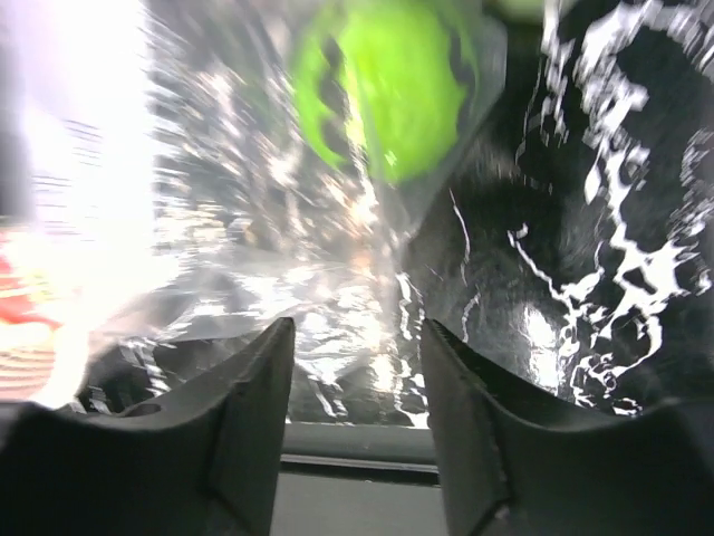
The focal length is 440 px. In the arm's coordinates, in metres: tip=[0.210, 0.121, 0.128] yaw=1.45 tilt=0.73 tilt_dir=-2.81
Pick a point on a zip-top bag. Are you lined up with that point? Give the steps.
Zip-top bag: pixel (279, 257)
Where the gripper would land, going straight down: (432, 263)
Error right in the picture ≈ -0.102 m
Error up in the picture ≈ -0.002 m
Picture right, in the arm's axes = (cos(yaw), sin(yaw)) = (cos(1.45), sin(1.45)) = (0.121, 0.993)
Picture up, in the arm's axes = (-sin(yaw), cos(yaw)) = (-0.993, 0.121)
Move = error right × picture right + error up × picture up = -0.102 × (0.121, 0.993) + (-0.002) × (-0.993, 0.121) = (-0.010, -0.102) m
Target = tip + move = (0.210, 0.121) + (-0.010, -0.102) = (0.200, 0.019) m
Length of the move = √((-0.010)² + (-0.102)²) = 0.102 m
Lined up (within 0.02 m)? 0.102 ≥ 0.02, so no
